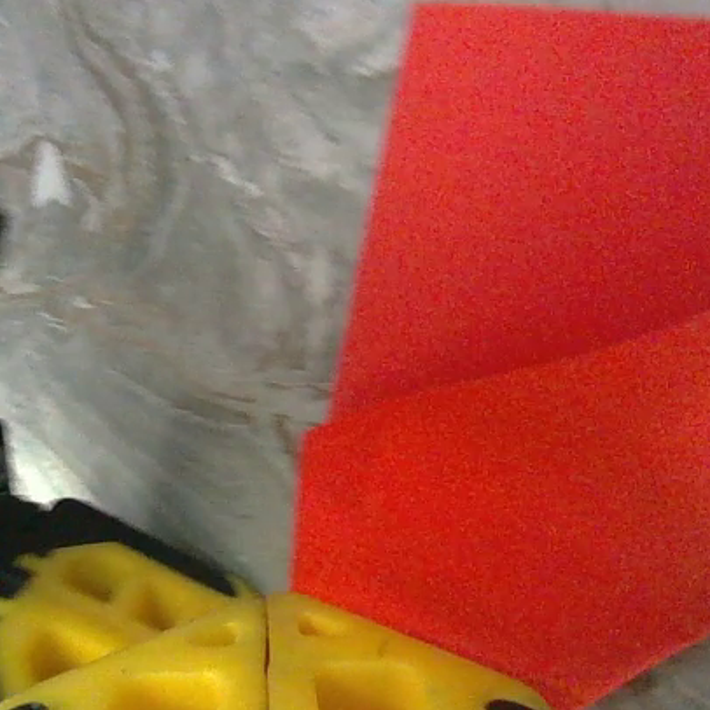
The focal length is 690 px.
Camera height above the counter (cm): 8.6
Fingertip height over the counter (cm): 2.6
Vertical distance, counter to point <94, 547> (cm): 2.9
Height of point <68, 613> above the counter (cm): 4.1
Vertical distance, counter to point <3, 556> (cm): 4.5
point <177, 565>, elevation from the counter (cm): 1.6
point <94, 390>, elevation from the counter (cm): 0.0
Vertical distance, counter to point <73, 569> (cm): 3.5
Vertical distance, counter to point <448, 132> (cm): 0.0
